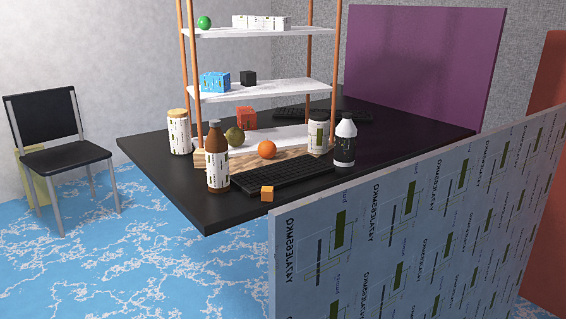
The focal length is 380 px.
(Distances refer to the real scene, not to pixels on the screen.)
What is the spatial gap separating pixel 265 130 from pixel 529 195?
3.069ft

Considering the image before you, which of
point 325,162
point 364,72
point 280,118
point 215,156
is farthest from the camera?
point 364,72

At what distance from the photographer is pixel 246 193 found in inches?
40.40

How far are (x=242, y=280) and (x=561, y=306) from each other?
5.161 feet

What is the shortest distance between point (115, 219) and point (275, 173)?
1952 millimetres

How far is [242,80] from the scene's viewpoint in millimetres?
1334

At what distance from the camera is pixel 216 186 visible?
1.03 m

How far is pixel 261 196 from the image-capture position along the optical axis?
989mm

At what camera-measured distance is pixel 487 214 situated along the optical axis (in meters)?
1.10

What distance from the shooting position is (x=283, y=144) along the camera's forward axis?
1344mm

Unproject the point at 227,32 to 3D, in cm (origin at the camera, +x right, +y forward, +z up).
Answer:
(-16.2, 112.8, 37.2)

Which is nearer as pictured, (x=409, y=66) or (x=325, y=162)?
(x=325, y=162)

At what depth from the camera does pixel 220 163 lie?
100.3 cm

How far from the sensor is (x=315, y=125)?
1.24m

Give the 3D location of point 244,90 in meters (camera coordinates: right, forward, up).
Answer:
(-0.128, 1.270, 0.227)

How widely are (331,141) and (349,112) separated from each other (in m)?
0.23

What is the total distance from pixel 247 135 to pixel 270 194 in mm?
494

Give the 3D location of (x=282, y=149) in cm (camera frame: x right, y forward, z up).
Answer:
(-0.3, 132.8, 3.6)

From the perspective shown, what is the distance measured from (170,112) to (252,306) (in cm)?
113.6

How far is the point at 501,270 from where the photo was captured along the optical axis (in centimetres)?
134.7

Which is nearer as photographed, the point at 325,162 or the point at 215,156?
the point at 215,156

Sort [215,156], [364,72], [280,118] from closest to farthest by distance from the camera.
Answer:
1. [215,156]
2. [280,118]
3. [364,72]
